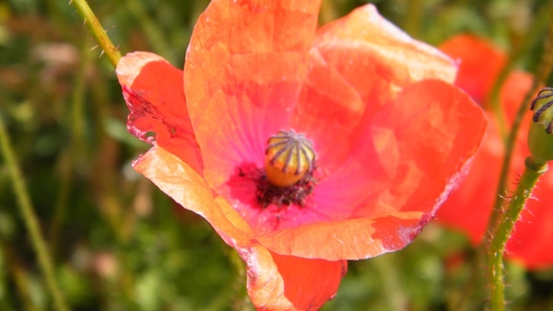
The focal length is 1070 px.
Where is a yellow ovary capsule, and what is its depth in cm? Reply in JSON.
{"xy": [288, 158], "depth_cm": 19.8}
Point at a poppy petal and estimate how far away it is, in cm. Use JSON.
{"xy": [396, 174], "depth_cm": 20.5}
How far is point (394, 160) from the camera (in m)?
0.21
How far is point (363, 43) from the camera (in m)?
0.21
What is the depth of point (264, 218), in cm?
20.4
